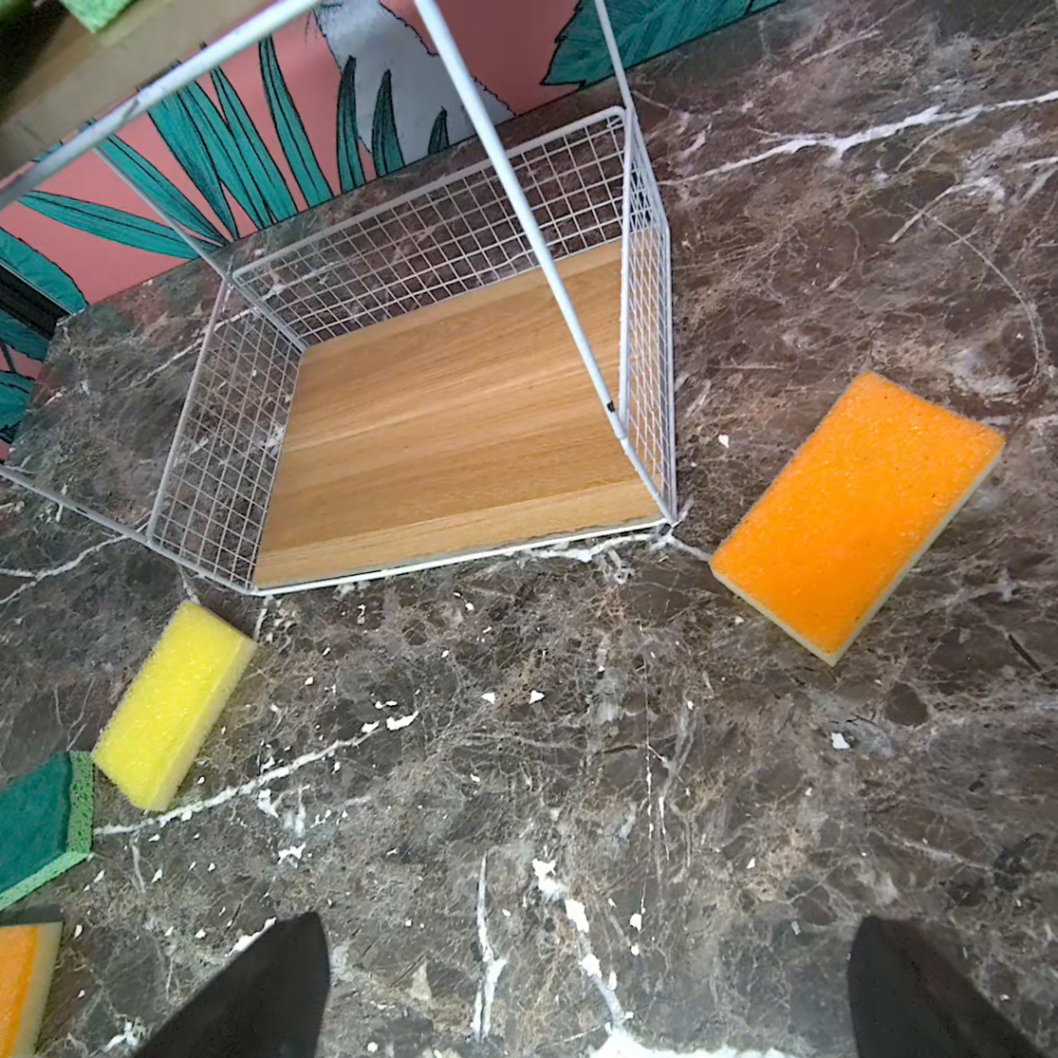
Counting the yellow sponge at (162, 721) and the orange rectangular foam sponge at (889, 464), how many lie further right in the image than the orange rectangular foam sponge at (889, 464): one or none? -> none
If you subtract the horizontal image position of the yellow sponge at (162, 721) from that of the orange rectangular foam sponge at (889, 464), measured from the left edge, is the result positive? -> yes
A rangefinder aimed at the dark-faced green sponge at (23, 836) accidentally measured the orange rectangular foam sponge at (889, 464) instead. Is the resulting reading for the dark-faced green sponge at (23, 836) too low or too high? -> too low
